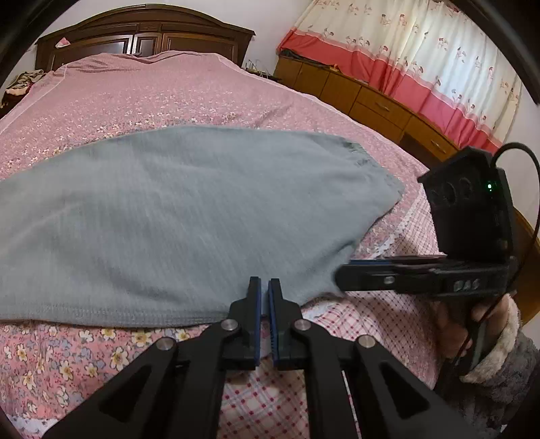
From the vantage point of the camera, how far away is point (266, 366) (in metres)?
0.09

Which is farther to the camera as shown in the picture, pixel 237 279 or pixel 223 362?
pixel 237 279

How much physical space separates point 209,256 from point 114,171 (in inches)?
4.34

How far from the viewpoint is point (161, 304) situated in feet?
0.30

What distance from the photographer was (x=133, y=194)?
126mm

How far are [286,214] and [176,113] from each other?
0.26 m

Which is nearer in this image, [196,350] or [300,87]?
[196,350]

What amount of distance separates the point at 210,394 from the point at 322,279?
105 mm

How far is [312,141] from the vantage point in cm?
27.2

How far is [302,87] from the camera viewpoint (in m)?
1.99

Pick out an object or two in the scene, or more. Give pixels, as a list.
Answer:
- bed [134,98]

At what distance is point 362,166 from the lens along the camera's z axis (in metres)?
0.28

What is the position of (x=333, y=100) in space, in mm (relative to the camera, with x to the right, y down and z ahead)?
(757, -1348, 1785)

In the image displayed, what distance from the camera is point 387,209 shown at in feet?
0.73

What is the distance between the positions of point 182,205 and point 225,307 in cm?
7.7

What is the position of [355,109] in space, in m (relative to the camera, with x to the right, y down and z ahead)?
(0.927, -1.173, 1.644)

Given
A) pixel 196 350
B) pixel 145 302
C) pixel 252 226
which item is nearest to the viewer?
pixel 196 350

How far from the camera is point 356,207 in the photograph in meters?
0.20
